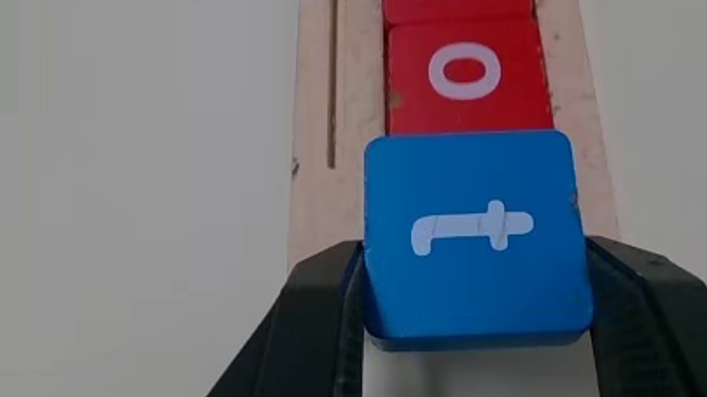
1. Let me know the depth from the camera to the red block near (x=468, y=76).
~126 mm
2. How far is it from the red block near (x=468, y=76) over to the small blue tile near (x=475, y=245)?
~43 mm
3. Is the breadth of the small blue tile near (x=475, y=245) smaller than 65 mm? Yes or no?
yes
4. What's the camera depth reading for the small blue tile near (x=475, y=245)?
~95 mm
